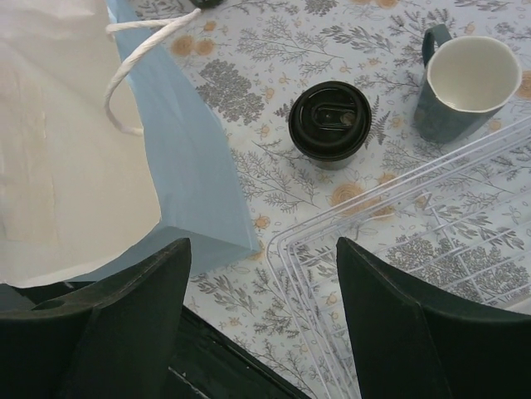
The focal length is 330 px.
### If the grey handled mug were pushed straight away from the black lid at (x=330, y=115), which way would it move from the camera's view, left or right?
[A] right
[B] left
A

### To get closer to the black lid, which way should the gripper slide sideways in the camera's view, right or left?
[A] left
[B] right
B

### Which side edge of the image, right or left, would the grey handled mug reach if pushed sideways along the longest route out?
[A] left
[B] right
A

